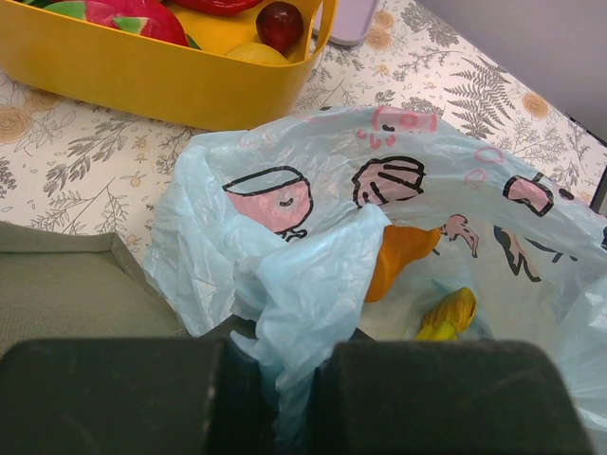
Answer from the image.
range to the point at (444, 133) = 0.206 m
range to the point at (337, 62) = 0.453 m
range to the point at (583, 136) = 0.506 m
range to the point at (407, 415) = 0.030 m
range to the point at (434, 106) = 0.463 m
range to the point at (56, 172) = 0.330 m
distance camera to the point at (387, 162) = 0.216 m
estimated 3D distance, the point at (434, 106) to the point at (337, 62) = 0.134 m
